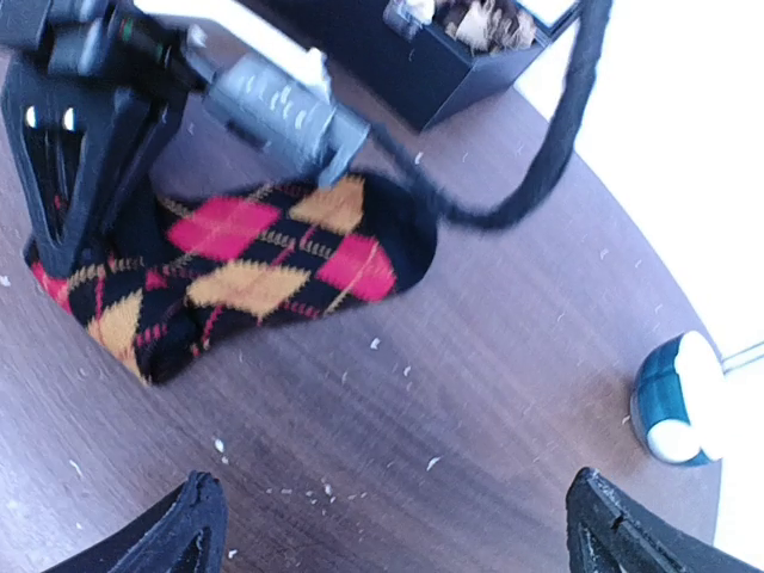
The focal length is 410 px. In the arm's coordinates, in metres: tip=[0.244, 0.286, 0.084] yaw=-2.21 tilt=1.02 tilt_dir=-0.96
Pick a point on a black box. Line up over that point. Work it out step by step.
Black box: at (427, 78)
Spot straight below the gripper: (310, 498)
Offset right in the picture ~ 0.047 m
Offset up in the picture ~ 0.262 m
Picture right, in the arm's axes = (cos(yaw), sin(yaw)) = (cos(-2.21), sin(-2.21)) = (-0.597, -0.803)
Picture up, in the arm's axes = (-sin(yaw), cos(yaw)) = (0.803, -0.597)
Move = offset right * picture right + offset up * picture up = 0.047 * (-0.597, -0.803) + 0.262 * (0.803, -0.597) = (0.182, -0.194) m
New position = tip + move = (0.244, 0.286) + (0.182, -0.194) = (0.426, 0.092) m
Distance to move = sqrt(0.182**2 + (-0.194)**2) = 0.266 m
Lined up before moving (within 0.02 m)? 0.266 >= 0.02, so no
